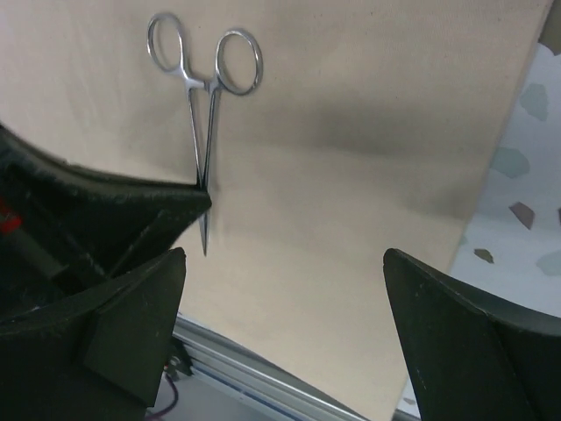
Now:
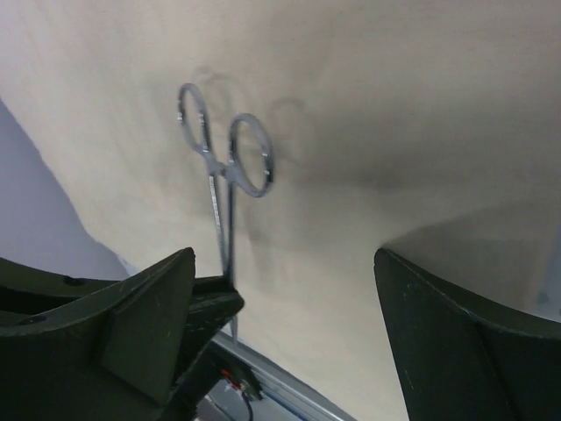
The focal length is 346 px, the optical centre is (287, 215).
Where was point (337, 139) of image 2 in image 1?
[337, 112]
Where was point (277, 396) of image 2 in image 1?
[211, 372]
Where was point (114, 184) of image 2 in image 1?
[50, 148]
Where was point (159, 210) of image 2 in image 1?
hidden
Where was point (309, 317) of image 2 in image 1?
[270, 279]
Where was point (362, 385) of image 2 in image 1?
[311, 341]
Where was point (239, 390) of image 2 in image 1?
[165, 374]
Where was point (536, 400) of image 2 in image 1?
on the gripper
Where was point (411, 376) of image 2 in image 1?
on the gripper
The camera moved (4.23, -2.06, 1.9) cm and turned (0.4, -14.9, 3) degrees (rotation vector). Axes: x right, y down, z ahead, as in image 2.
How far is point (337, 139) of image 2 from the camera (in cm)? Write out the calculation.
Match in image 1: (337, 112)
Lens distortion: small
With the camera's turn undone = (337, 112) rotated by (-0.4, 14.9, -3) degrees = (428, 102)
Disparity in x = 428 - 337 = 91 px
Pixels from centre = 428 - 287 = 141 px
Depth = (focal length * move right - pixels from centre * move ahead) / disparity = (346 * 4.23 - 141 * 1.9) / 91 = (1463.58 - 267.9) / 91 = 1195.68 / 91 = 13.1 cm
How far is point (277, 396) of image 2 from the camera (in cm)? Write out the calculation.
Match in image 1: (211, 372)
Lens distortion: small
With the camera's turn undone = (211, 372) rotated by (-0.4, 14.9, -3) degrees = (310, 373)
Disparity in x = 310 - 277 = 33 px
Pixels from centre = 310 - 287 = 23 px
Depth = (focal length * move right - pixels from centre * move ahead) / disparity = (346 * 4.23 - 23 * 1.9) / 33 = (1463.58 - 43.7) / 33 = 1419.88 / 33 = 43.0 cm
